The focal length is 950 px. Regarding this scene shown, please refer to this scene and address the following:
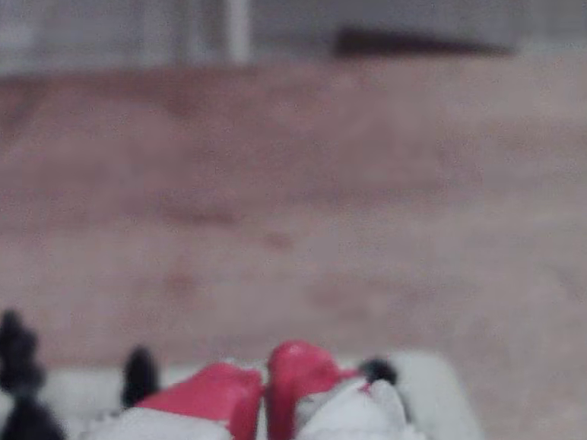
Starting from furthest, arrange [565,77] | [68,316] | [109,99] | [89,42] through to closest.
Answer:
[89,42]
[565,77]
[109,99]
[68,316]

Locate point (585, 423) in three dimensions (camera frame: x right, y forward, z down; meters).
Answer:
(0.112, 0.327, 0.077)

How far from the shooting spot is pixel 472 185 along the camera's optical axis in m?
0.46

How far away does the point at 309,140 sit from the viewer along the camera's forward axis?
1.613ft

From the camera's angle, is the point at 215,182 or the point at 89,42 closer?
the point at 215,182

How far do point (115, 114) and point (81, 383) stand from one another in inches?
8.35

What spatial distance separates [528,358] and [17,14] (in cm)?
161.2

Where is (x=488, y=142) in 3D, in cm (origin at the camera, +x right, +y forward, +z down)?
(10.7, 49.9, -4.1)

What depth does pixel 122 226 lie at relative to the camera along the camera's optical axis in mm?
416

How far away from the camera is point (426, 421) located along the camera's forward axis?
32.0 centimetres

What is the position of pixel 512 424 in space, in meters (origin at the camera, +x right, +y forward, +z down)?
(0.082, 0.326, 0.075)

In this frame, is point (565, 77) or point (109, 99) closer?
point (109, 99)

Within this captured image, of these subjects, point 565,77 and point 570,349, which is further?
point 565,77

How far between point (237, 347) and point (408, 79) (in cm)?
26.1

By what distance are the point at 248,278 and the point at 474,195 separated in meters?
0.13

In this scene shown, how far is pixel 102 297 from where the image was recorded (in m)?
0.37

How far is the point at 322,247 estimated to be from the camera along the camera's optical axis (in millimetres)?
412

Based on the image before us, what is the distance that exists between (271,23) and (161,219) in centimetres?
154.0

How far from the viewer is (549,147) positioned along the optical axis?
0.50 meters

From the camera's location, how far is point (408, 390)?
1.102ft

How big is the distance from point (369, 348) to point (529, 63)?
0.32m

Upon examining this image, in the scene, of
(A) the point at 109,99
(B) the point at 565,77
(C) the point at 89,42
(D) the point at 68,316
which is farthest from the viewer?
(C) the point at 89,42

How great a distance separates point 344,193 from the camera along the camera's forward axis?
44.8 centimetres
